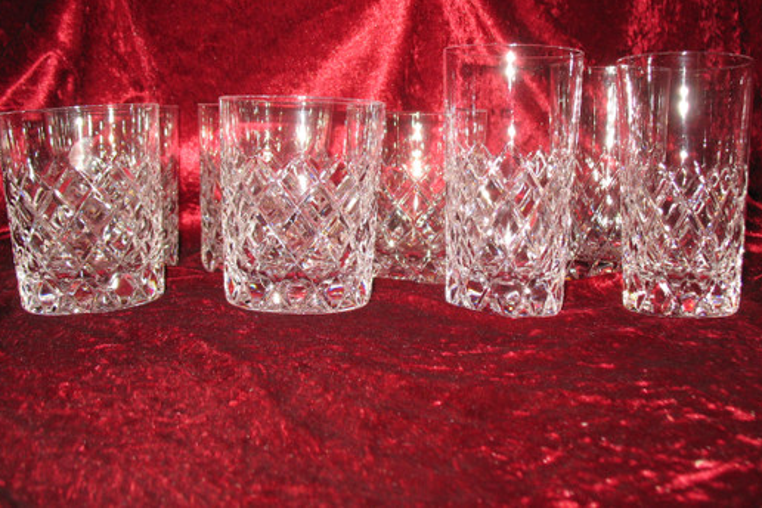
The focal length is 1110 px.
In the real scene, the crystal glass base at (89, 291) and the crystal glass rim at (80, 110) are separated by 9 centimetres, point to point.
Measured along its longest side, the crystal glass base at (89, 291) is about 7 centimetres.
